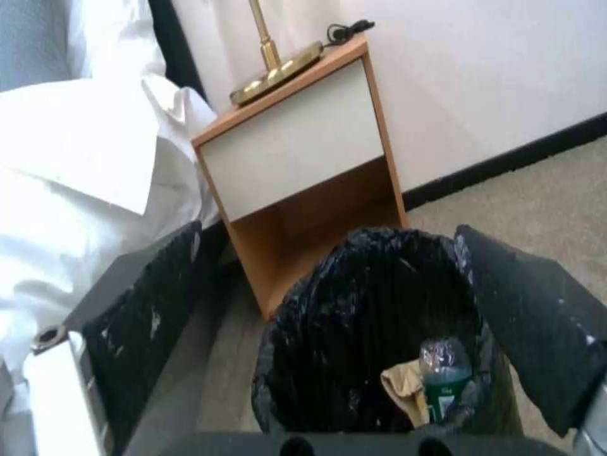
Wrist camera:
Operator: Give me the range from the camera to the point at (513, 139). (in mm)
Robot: 837 mm.
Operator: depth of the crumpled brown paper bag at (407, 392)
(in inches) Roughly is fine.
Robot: That's 17 in.
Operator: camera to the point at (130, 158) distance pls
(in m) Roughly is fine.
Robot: The point at (130, 158) sits about 0.40 m away.
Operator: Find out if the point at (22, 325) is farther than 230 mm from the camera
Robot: yes
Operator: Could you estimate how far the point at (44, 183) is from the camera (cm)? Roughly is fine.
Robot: Roughly 37 cm from the viewpoint.
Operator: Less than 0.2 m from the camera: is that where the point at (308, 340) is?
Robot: no
